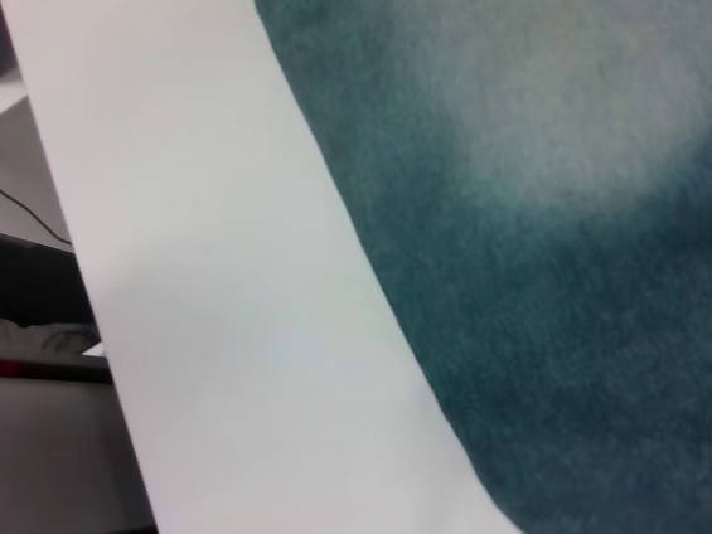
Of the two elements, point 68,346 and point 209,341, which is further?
point 68,346

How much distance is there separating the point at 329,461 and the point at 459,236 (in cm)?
8.0

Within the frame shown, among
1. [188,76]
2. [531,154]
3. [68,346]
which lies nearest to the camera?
[531,154]

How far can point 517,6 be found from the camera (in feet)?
0.75

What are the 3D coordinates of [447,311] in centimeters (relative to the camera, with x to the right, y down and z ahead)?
(2.7, 1.3, 22.4)

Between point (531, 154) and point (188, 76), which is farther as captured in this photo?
point (188, 76)

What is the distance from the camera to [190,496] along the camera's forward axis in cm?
25.3

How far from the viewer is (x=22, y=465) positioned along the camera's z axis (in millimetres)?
520

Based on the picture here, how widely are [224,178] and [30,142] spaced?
43.9 centimetres

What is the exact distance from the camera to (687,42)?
0.21 m

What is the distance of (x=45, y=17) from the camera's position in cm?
32.7

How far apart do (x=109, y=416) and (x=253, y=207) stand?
0.41 metres

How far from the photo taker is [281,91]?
268 millimetres

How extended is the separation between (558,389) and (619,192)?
56 mm

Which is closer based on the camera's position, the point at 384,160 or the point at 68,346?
the point at 384,160

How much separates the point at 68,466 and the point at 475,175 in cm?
44.0

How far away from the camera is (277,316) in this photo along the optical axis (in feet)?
0.83

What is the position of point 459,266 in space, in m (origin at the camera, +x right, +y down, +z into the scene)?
(0.031, 0.000, 0.225)

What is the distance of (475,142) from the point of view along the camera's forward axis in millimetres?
230

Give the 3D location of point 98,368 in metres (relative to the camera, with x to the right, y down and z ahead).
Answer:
(-0.213, 0.084, 0.640)

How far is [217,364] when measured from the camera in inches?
10.19

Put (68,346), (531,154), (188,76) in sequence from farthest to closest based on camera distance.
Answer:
(68,346) > (188,76) > (531,154)
